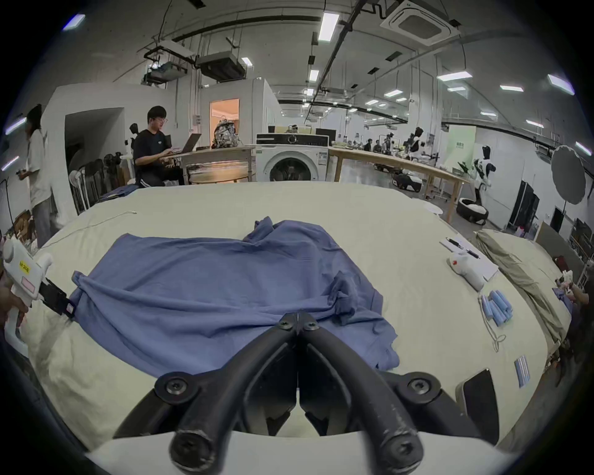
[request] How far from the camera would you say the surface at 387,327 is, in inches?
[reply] 8.4 in
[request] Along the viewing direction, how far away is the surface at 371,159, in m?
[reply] 1.339 m
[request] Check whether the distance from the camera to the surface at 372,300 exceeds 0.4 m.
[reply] No
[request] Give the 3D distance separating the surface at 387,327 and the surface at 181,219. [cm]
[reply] 61.7 cm
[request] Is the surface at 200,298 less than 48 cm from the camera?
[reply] Yes
